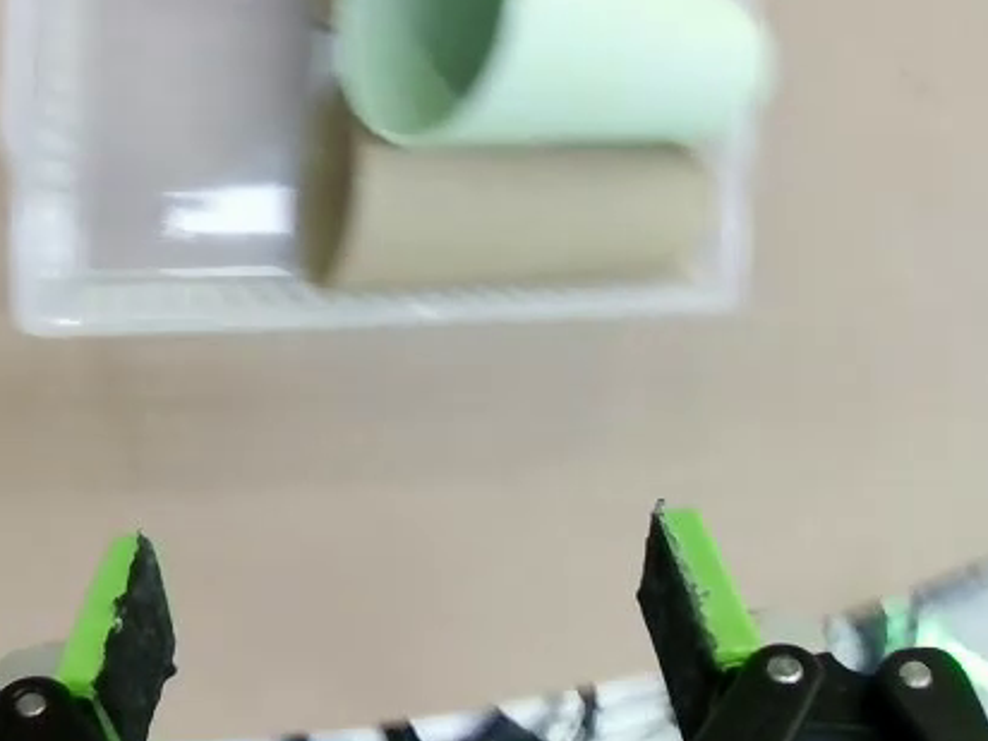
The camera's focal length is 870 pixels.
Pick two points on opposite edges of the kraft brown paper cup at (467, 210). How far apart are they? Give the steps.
Actual span ≈ 17.5 cm
Edges: (300, 186), (696, 245)
Span in the image = √((696 − 300)² + (245 − 186)²) = 400 px
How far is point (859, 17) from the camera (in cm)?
44.7
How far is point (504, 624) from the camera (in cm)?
42.5
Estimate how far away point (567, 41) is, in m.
0.257
